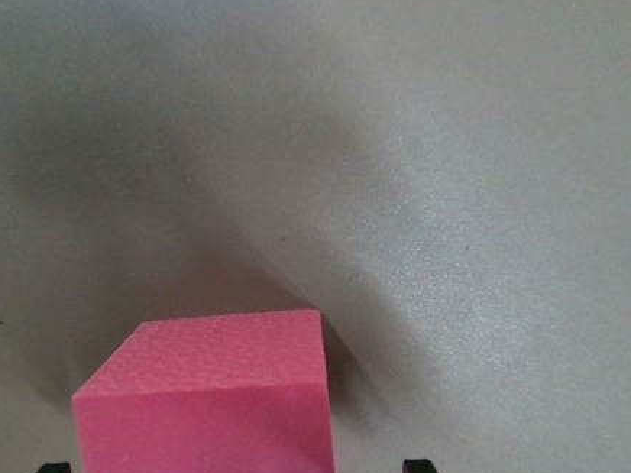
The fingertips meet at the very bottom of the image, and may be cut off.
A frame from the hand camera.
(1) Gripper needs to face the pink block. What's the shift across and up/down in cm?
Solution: 0.5 centimeters left, 3.0 centimeters up.
